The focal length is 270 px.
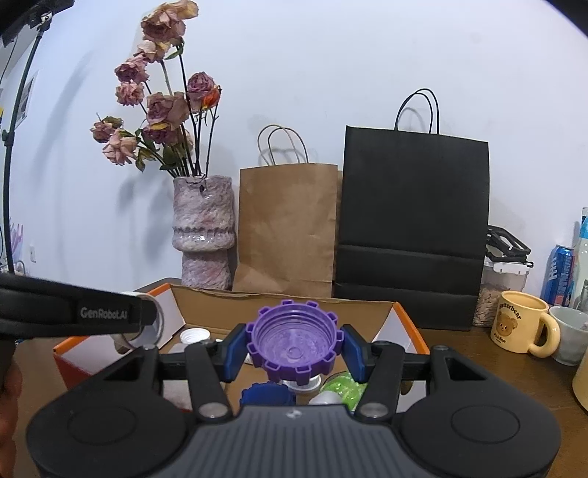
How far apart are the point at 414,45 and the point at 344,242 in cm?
48.8

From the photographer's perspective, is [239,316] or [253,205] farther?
[253,205]

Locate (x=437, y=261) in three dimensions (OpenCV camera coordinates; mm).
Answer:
(231, -6, 403)

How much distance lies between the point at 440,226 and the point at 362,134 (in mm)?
197

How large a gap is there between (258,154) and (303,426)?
58.7 centimetres

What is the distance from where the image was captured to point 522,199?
428 millimetres

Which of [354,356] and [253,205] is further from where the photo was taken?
[253,205]

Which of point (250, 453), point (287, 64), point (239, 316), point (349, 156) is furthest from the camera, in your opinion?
point (287, 64)

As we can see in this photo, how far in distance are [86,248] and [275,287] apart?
0.796 meters

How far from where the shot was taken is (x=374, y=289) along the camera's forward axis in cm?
43.9

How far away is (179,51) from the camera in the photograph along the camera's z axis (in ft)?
0.969

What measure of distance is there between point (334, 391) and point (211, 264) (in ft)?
1.336

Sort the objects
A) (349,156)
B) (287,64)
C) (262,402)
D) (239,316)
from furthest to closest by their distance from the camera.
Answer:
(287,64) → (349,156) → (239,316) → (262,402)

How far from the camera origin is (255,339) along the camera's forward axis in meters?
0.132

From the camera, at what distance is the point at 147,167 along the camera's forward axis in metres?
0.648

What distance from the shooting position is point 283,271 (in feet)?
1.697

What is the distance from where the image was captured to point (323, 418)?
0.054 meters

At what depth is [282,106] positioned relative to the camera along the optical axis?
52.4 centimetres

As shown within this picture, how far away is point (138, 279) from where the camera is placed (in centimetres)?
73.7

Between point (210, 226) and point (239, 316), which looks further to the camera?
point (210, 226)

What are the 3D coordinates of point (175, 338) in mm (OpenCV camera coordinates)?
(-173, 106, 356)

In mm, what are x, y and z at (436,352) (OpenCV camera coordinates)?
(50, 31, 84)

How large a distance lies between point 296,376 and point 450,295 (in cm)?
38.5
